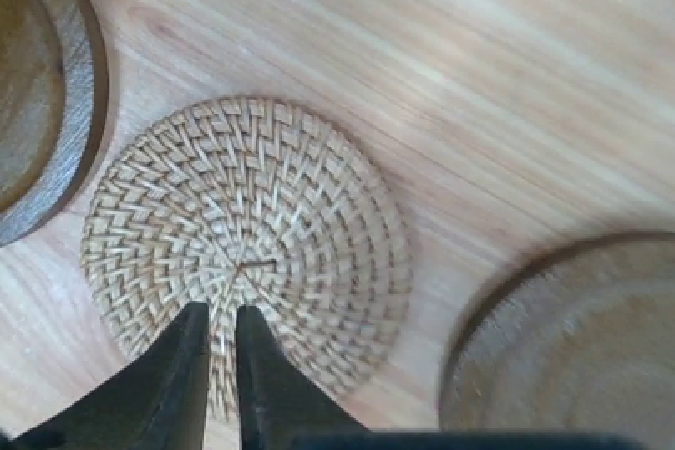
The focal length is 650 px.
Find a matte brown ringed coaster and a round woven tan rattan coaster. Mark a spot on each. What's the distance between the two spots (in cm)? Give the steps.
Matte brown ringed coaster: at (630, 375), depth ≈ 17.9 cm
Round woven tan rattan coaster: at (246, 241), depth ≈ 19.2 cm
Difference in the image plane ≈ 11.3 cm
Depth difference = 19.2 − 17.9 = 1.3 cm
Total distance = √(difference in the image plane² + depth difference²) = √(11.3² + 1.3²) = 11.4 cm
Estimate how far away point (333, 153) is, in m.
0.183
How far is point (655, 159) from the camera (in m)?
0.176
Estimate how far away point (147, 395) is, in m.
0.091
